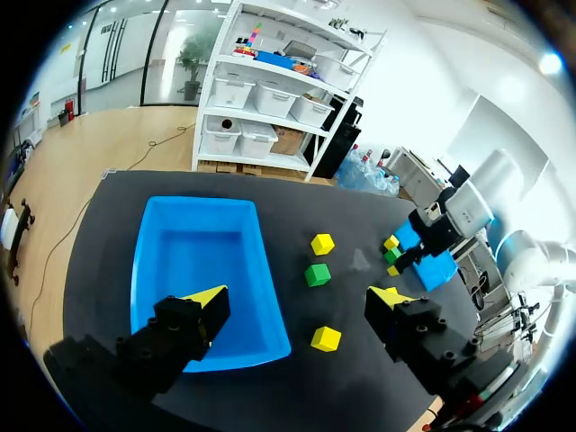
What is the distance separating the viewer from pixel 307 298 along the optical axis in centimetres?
29.8

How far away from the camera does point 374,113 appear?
76.95 inches

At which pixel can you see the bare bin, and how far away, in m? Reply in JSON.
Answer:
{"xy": [144, 269], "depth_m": 0.176}

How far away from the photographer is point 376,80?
5.327 feet

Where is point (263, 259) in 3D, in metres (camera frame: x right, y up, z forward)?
(-0.043, -0.050, 0.236)

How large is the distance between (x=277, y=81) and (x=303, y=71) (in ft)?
1.302

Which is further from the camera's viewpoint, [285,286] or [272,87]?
[272,87]

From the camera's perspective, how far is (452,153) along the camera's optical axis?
2.317m

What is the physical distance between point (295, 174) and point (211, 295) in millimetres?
1932

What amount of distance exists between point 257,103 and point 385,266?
1.418m

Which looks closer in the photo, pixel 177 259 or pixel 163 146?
pixel 177 259

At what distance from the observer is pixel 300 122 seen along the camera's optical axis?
1.438m

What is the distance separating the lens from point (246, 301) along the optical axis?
252mm

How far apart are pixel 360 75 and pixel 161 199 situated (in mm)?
1671

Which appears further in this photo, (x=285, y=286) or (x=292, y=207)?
(x=292, y=207)

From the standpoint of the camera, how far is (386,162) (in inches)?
100.76

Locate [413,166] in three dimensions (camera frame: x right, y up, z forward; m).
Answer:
(1.922, 0.892, 2.609)

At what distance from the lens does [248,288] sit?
0.267m
